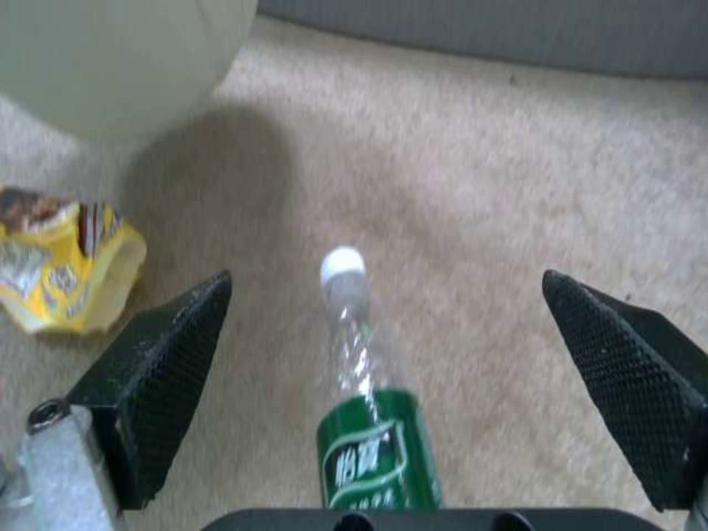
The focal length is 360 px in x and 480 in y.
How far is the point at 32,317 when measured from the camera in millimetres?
223

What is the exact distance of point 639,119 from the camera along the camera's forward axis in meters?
0.45

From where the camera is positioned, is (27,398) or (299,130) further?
(299,130)

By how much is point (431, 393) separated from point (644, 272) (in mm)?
238

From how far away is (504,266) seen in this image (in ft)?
1.02

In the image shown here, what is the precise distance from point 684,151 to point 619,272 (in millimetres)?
215

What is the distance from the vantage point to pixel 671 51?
1.527 feet

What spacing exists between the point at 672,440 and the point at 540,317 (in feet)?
0.76

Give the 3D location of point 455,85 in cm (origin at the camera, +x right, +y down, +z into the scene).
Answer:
(12.9, -17.3, 45.2)

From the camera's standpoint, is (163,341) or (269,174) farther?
(269,174)

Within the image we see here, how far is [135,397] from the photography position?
72 millimetres

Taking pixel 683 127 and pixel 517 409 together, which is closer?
pixel 517 409

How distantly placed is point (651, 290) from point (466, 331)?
18.4 cm

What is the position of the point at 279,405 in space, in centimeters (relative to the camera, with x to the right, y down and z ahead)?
(-4.9, 6.9, 24.0)

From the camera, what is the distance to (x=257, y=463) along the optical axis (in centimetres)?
21.9

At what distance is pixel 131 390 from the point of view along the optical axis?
0.233 ft

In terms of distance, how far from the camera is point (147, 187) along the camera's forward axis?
0.33 meters
